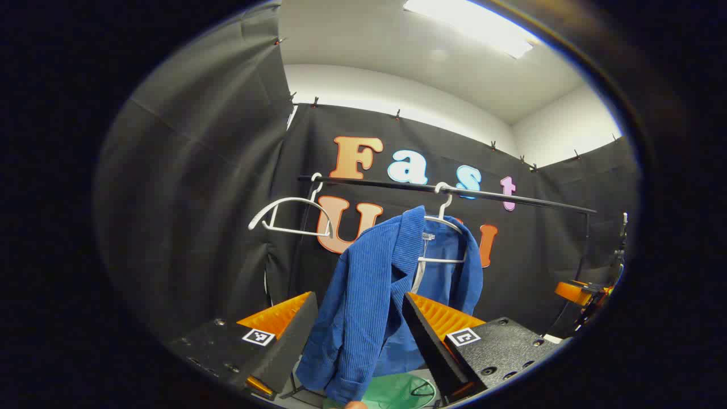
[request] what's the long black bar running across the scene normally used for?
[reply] hanging clothes
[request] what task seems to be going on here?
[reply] A gripper seems to be handling a blue corduroy garment on a white hanger at a clothes rail.
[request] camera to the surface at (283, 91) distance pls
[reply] 740mm
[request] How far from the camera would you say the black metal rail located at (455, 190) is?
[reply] 364mm
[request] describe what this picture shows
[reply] A fisheye view past two orange-padded gripper fingers shows a blue corduroy garment on a white hanger and an empty white hanger on a black rail, with colorful letters on a black curtain behind.
